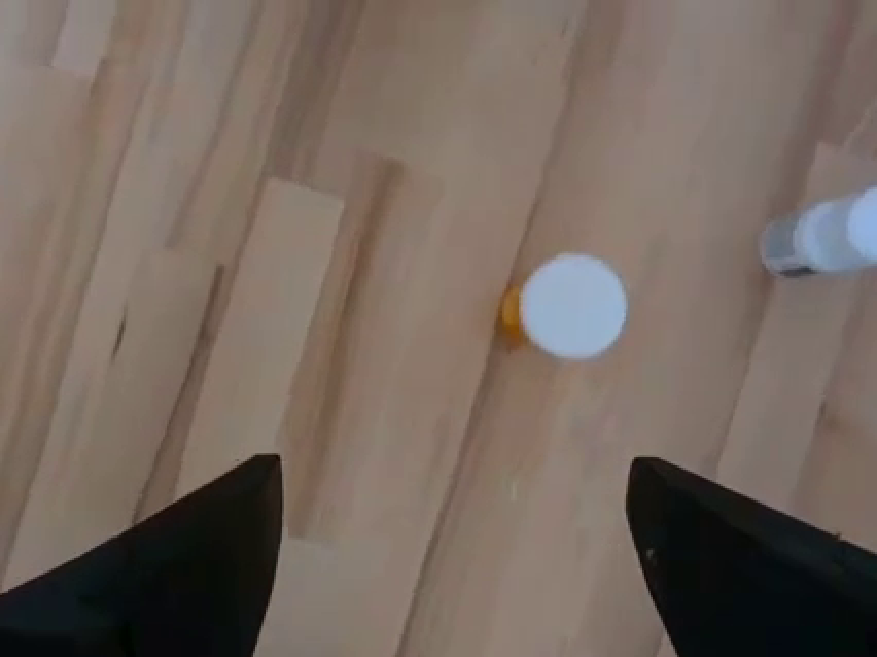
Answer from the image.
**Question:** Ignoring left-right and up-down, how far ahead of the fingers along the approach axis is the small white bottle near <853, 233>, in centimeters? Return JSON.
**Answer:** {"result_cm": 20.0}

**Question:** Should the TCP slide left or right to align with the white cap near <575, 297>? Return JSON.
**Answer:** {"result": "right"}

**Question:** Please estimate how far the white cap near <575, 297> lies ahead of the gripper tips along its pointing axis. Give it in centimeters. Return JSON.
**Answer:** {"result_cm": 18.2}

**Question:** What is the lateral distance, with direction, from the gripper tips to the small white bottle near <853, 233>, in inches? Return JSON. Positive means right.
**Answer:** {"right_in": 7.3}

